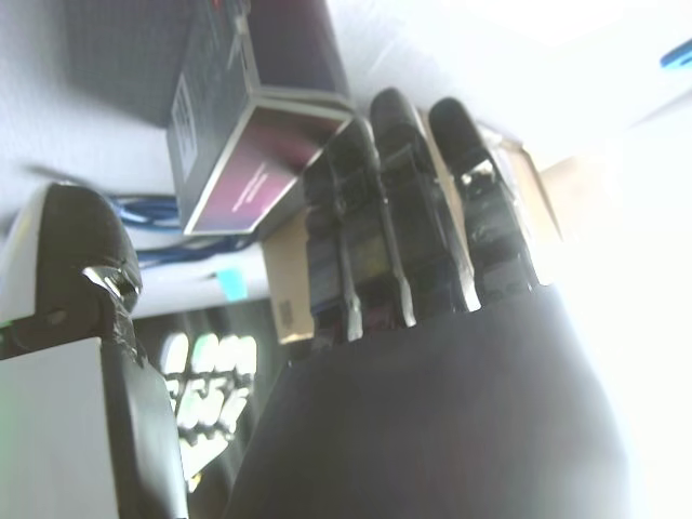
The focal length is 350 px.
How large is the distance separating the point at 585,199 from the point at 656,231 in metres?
0.082

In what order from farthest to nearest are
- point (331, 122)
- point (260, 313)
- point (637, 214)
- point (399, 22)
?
point (260, 313) → point (637, 214) → point (399, 22) → point (331, 122)

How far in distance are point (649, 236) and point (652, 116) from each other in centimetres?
12.7

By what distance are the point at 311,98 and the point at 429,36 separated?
10.6 centimetres

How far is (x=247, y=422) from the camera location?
2.725 ft

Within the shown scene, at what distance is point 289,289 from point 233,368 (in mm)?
112

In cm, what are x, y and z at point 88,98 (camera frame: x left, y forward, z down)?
(13.5, 16.7, -8.4)

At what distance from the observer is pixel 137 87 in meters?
0.166

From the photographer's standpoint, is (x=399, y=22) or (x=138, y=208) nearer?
(x=399, y=22)

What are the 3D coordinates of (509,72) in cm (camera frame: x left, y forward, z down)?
(-8.9, 22.5, -12.9)

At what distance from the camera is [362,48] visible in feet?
0.569

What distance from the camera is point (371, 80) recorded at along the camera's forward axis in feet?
0.654

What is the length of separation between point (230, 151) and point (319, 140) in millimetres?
31

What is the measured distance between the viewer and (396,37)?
6.78 inches

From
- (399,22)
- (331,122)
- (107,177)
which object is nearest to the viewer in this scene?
(331,122)

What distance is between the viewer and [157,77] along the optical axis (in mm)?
164

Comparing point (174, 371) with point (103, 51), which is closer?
point (103, 51)

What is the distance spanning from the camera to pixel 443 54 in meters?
0.193

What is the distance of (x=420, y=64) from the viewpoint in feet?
0.641

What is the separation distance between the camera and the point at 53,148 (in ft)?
0.633

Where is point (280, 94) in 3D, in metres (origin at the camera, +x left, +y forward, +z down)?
(0.026, 0.104, -0.053)

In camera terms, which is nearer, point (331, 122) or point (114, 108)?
point (331, 122)

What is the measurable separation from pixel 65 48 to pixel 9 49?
1.9 centimetres
